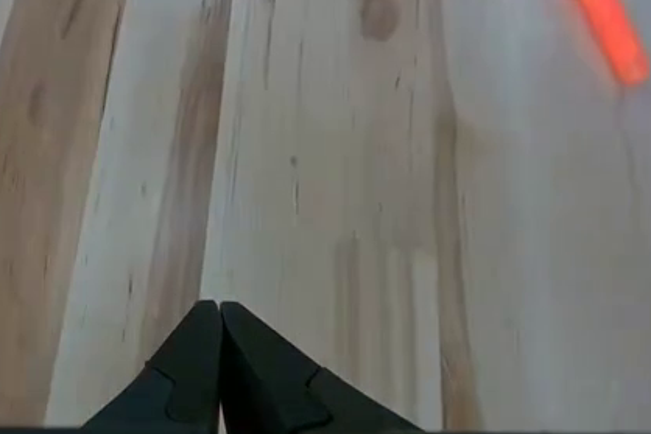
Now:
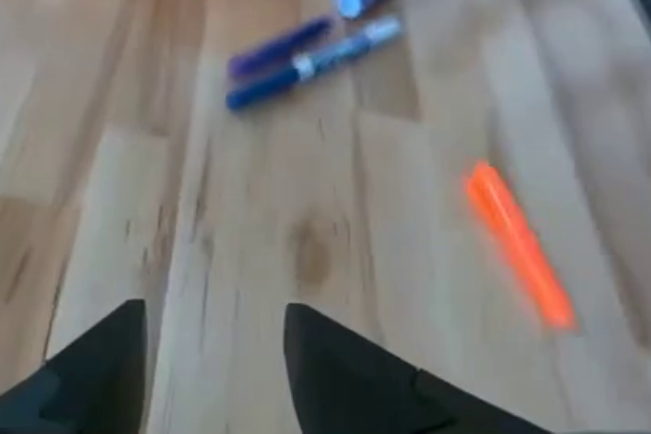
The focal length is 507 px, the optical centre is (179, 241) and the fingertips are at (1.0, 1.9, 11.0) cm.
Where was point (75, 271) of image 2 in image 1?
[132, 13]
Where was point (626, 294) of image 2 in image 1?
out of view
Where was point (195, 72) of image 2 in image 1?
out of view
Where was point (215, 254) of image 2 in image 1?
[277, 1]
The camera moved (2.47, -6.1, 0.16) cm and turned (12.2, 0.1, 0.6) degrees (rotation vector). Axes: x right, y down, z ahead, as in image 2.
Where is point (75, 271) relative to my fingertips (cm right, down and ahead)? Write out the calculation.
Same point in image 1: (132, 13)
Lens distortion: small
Corrected for the turn = (132, 13) rotated by (-12.2, -0.1, -0.6) degrees = (133, 134)
Shift in y = 134 - 271 = -137 px
Pixels from centre = 134 - 241 = -107 px
Depth = (focal length · move down - pixels from centre · move ahead) / shift = (507 · (-6.1) - (-107) · 0.16) / (-137) = (-3092.7 - (-17.12)) / (-137) = -3075.58 / (-137) = 22.4 cm
Right of the camera = (x - centre x) · depth / focal length = (75 - 179) · 22.4 / 507 = -4.6 cm
Down from the camera = (y - centre y) · depth / focal length = (271 - 241) · 22.4 / 507 = 1.3 cm
Offset = (right, down, depth) - fingertips = (-4.6, 1.3, 22.4) - (1.0, 1.9, 11.0) = (-5.6, -0.6, 11.4) cm
Would the fingertips close on that exact spot? no
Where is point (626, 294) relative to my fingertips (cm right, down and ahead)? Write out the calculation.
Same point in image 1: out of view, so can't triangulate
Depth ≈ 24.7 cm
Right of the camera ≈ 22.1 cm
Down from the camera ≈ 2.6 cm
Offset = (right, down, depth) - fingertips = (22.1, 2.6, 24.7) - (1.0, 1.9, 11.0) = (21.1, 0.7, 13.7) cm
Would the fingertips close on that exact spot? no
